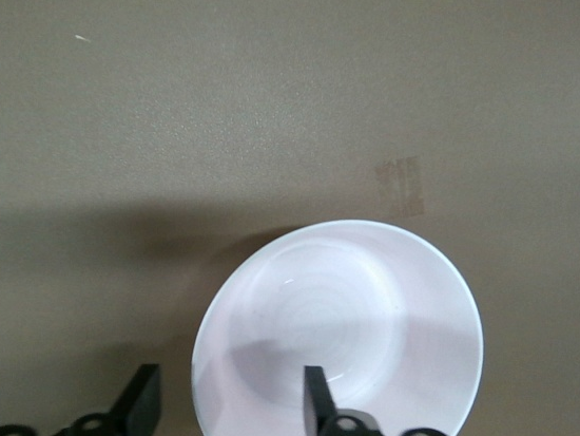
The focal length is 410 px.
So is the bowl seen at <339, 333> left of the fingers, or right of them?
right
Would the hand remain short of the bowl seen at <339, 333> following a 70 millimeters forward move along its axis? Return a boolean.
false
